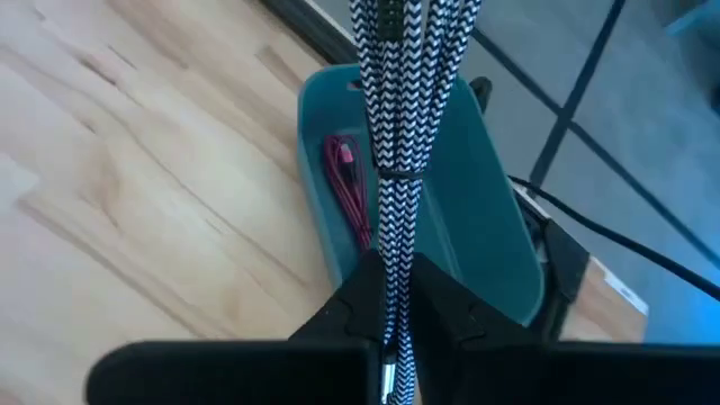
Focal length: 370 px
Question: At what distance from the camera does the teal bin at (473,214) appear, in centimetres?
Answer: 31.0

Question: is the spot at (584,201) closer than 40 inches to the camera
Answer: no

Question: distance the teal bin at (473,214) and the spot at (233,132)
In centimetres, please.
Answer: 20.9

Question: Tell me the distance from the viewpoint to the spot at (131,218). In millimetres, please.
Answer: 251

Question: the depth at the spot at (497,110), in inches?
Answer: 67.2

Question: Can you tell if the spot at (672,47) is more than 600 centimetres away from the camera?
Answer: no

